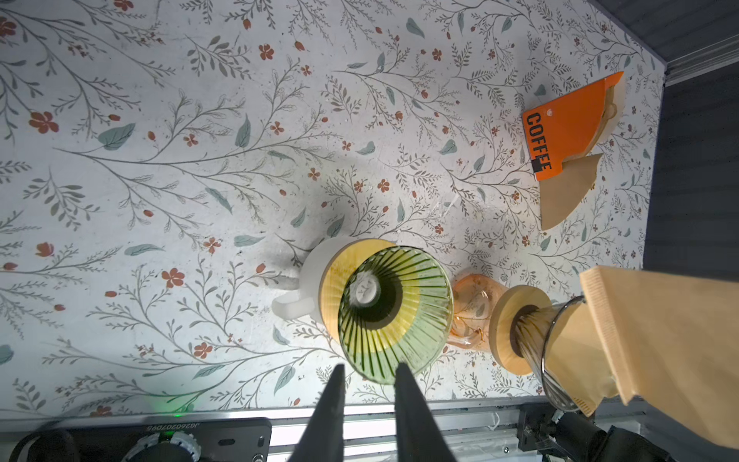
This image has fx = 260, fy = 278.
fingers to the tan paper coffee filter at (x=578, y=366) forward along the gripper's pointing direction ... 106 mm
the tan paper coffee filter at (x=578, y=366) left-right relation to gripper ... Right
